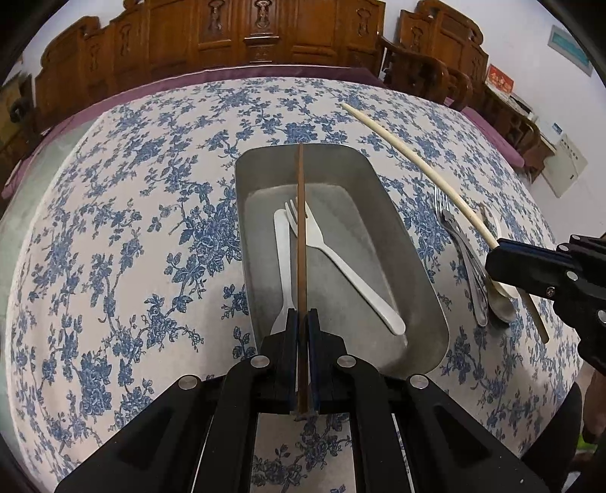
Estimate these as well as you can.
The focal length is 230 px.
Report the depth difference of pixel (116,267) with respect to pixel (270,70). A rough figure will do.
-0.55 m.
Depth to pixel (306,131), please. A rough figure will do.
0.30 m.
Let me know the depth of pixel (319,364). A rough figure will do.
0.08 m.
